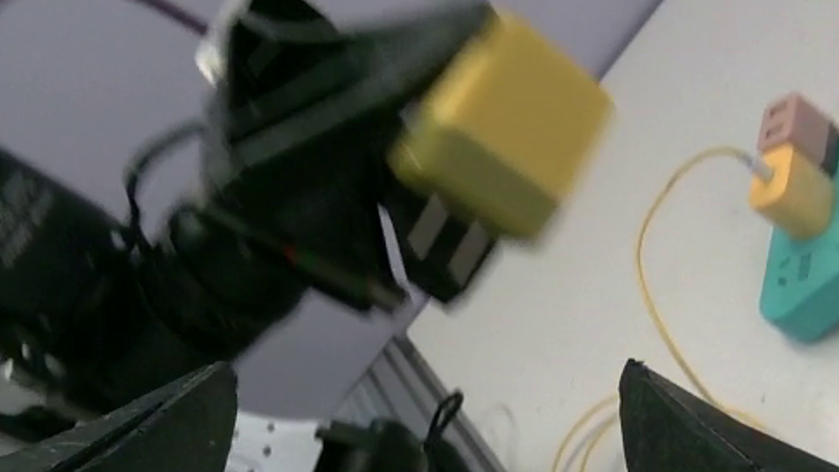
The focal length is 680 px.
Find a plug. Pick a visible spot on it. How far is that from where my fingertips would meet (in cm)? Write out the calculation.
Where the fingertips would meet: at (423, 383), depth ≈ 14.9 cm
Plug: at (789, 189), depth ≈ 39.5 cm
Ahead = object depth − fingertip depth = 39.5 − 14.9 = 24.6 cm
Right of the fingertips ≈ 20.5 cm
Down from the fingertips ≈ -8.3 cm
Distance = √(ahead² + right² + down²) = √(24.6² + 20.5² + (-8.3)²) = 33.1 cm
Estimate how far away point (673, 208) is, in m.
0.570
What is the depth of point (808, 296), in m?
0.394
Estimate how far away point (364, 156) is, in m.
0.177
